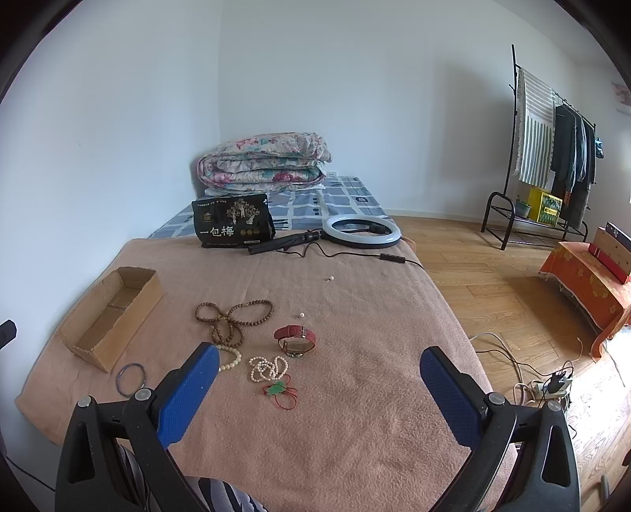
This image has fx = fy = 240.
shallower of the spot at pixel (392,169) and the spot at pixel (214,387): the spot at pixel (214,387)
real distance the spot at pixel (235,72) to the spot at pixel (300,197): 118.4 cm
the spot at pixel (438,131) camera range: 148.0 cm
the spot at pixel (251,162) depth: 119.2 cm
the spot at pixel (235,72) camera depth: 121.9 cm
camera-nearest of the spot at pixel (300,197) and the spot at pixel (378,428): the spot at pixel (378,428)
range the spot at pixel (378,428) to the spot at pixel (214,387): 24.1 cm
